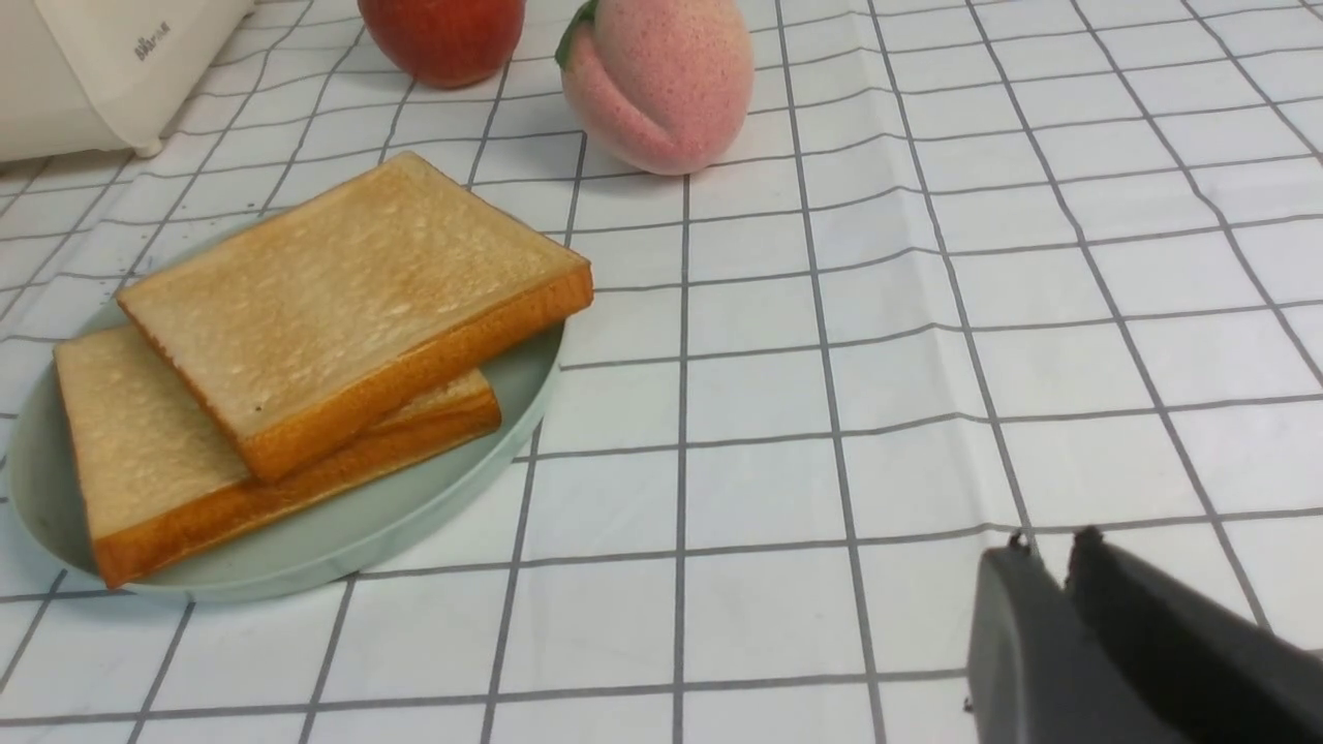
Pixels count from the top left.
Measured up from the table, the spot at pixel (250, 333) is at 4.3 centimetres.
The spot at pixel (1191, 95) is 0.0 centimetres above the table.
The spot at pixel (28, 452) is 2.0 centimetres above the table.
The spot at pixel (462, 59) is 1.8 centimetres above the table.
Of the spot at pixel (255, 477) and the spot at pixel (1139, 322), the spot at pixel (255, 477) is higher.
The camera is 21.5 centimetres above the table.
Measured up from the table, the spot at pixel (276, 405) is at 4.5 centimetres.
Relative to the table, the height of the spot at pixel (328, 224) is 3.8 centimetres.
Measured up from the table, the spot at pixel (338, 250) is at 4.0 centimetres.
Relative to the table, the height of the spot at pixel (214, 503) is 2.9 centimetres.
